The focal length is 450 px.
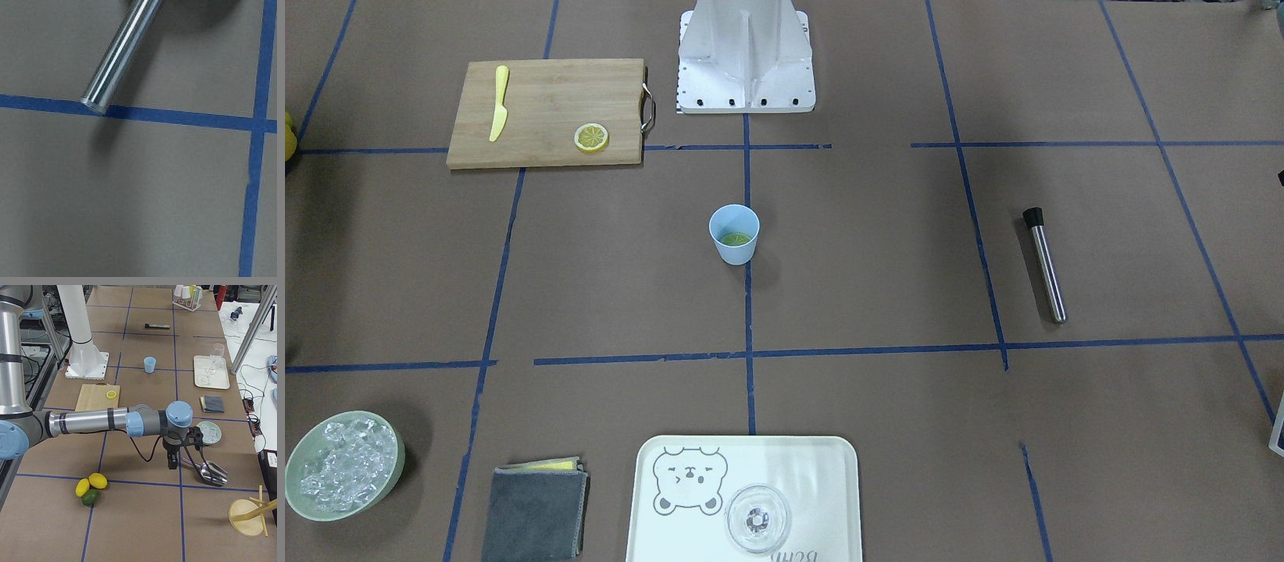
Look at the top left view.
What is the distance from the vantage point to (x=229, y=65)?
13.18 inches

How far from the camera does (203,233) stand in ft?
1.13

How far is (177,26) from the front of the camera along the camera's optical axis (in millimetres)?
336

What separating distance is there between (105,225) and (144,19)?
15.7 centimetres

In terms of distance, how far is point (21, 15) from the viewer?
345 mm

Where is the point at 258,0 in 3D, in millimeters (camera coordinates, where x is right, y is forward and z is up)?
(90, 330, 103)

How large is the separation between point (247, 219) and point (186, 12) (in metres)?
0.16

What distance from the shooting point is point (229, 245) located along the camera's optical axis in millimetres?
342

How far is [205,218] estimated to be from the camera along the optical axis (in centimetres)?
34.3

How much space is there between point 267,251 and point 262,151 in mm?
74

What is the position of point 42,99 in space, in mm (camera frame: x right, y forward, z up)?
(-73, 347, 30)

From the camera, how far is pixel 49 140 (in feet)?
1.14

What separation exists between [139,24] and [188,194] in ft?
0.43

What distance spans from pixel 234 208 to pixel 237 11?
147 mm

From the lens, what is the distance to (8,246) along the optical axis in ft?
1.17

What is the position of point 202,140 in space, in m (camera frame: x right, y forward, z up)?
(0.048, 0.340, -0.002)

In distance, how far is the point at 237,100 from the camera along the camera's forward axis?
336mm

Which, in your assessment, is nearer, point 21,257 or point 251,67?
point 251,67
